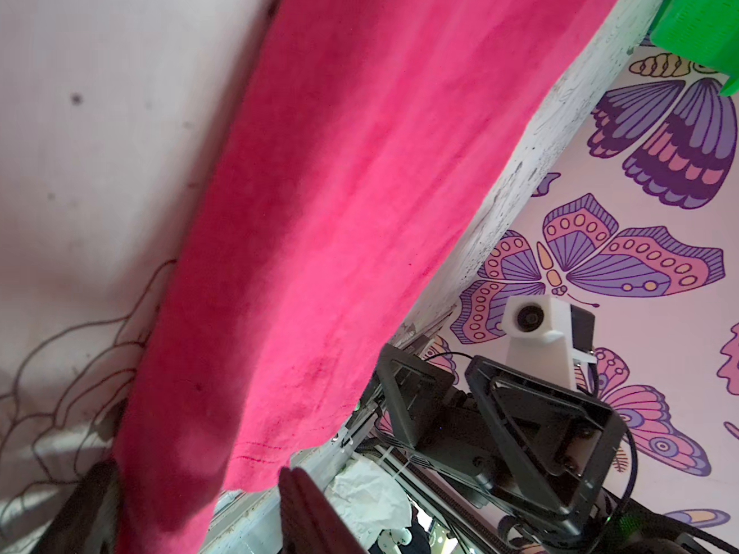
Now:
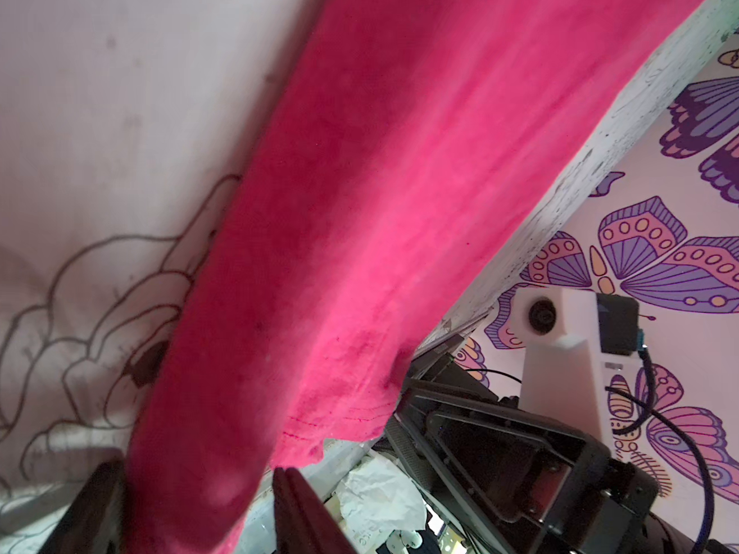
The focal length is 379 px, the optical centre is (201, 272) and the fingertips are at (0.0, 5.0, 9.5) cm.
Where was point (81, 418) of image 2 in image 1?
[53, 477]
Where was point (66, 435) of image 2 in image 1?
[39, 493]
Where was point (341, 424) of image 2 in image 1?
[307, 441]
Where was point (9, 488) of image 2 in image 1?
out of view
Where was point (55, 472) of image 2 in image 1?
[31, 527]
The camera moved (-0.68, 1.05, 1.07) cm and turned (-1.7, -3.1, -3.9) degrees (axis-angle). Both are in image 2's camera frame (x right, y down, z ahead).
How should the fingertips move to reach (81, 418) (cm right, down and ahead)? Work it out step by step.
Same point in image 1: (53, 477)
Lens distortion: small, but non-square pixels can throw off triangulation
Depth ≈ 7.8 cm
Right of the camera ≈ -2.5 cm
Down from the camera ≈ 2.8 cm
Offset = (right, down, depth) - fingertips = (-2.5, 2.8, 7.8) - (0.0, 5.0, 9.5) = (-2.5, -2.2, -1.7) cm
Is that point where the fingertips would close? no
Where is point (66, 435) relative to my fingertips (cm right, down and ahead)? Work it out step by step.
Same point in image 1: (39, 493)
Lens distortion: small, but non-square pixels can throw off triangulation
Depth ≈ 7.8 cm
Right of the camera ≈ -2.8 cm
Down from the camera ≈ 3.1 cm
Offset = (right, down, depth) - fingertips = (-2.8, 3.1, 7.8) - (0.0, 5.0, 9.5) = (-2.8, -1.9, -1.7) cm
Is that point where the fingertips would close? no
